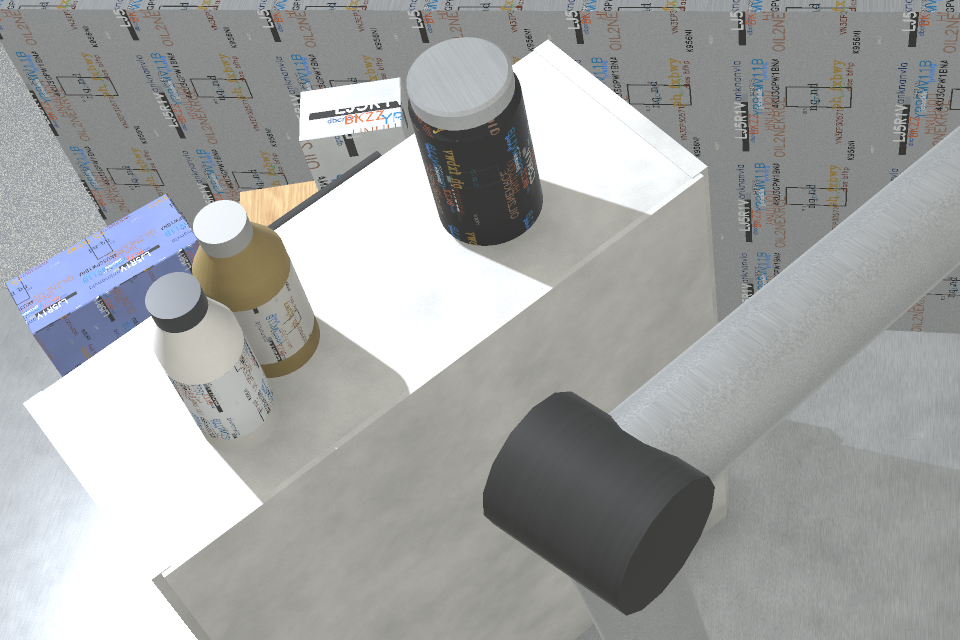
**Depth of the surface at (654, 356) minus depth of the jar at pixel (475, 140)? Report lengths in inches.**
The surface at (654, 356) sits 7.7 in further back.

**The surface at (23, 397) and the bottle at pixel (255, 286): which is further from the camera?**
The surface at (23, 397) sits farther back.

**Depth estimate for the surface at (291, 452), please. Report lengths in inches.**
35.4 in from the camera.

**Which has the lower depth value, the surface at (659, 314) or the surface at (546, 633)?**
The surface at (659, 314) is the nearer one.

**From the camera's point of view, which is nearer: the surface at (831, 411) or the surface at (500, 605)?**
The surface at (500, 605) is nearer the lens.

**Compute the norm of the vector from the surface at (546, 633) to the jar at pixel (475, 140). Report lengths in inches.**
About 20.2 in apart.

**The bottle at pixel (255, 286) is how far from the surface at (23, 397)? Report lengths in inches.**
Best guess: 29.1 in.

